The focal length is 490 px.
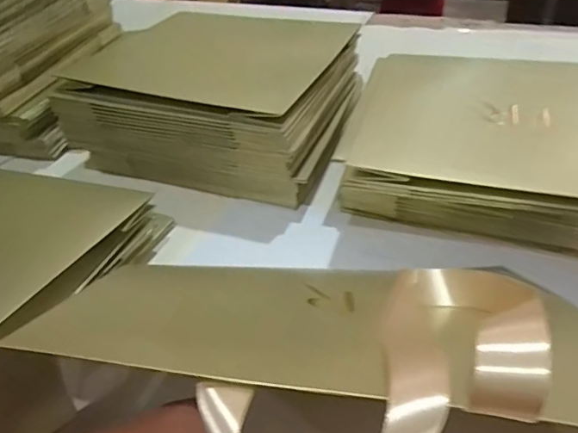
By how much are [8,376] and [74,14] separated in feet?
2.24

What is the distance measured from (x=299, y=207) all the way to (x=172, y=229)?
147 mm

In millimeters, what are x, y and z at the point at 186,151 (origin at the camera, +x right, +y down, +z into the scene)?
(-121, -76, 575)

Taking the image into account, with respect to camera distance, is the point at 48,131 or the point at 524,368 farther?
the point at 48,131

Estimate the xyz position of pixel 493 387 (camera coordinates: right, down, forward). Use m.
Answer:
(0.075, 0.063, 0.182)

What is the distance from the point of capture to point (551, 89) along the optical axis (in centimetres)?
55.6

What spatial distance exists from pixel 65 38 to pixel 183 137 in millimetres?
321

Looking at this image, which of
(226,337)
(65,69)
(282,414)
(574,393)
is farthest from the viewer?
(65,69)

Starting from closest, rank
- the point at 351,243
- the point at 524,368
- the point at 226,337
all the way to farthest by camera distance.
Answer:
the point at 524,368
the point at 226,337
the point at 351,243

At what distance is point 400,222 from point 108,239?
31.0 cm

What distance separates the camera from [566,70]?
56.7cm

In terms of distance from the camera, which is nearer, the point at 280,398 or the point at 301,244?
the point at 280,398

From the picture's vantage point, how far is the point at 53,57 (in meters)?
0.71

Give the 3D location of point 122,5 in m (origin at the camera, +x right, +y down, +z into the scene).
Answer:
(-0.436, -0.553, 1.274)

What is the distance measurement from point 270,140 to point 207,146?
0.08 m

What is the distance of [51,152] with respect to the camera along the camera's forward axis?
26.86 inches

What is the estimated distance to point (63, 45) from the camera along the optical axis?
2.370 feet

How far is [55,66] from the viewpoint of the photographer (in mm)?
710

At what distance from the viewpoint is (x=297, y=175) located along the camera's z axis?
1.784 feet

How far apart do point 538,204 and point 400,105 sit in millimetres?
210

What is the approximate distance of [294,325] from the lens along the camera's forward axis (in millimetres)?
382

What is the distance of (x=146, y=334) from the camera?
1.020 feet

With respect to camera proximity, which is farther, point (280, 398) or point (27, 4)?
point (27, 4)
